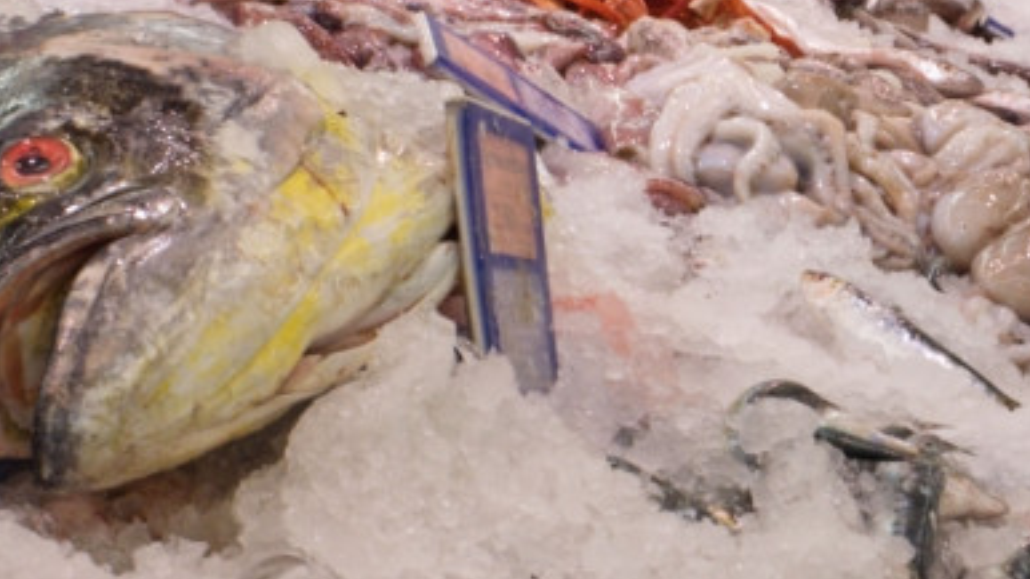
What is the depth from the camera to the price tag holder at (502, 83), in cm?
292.2
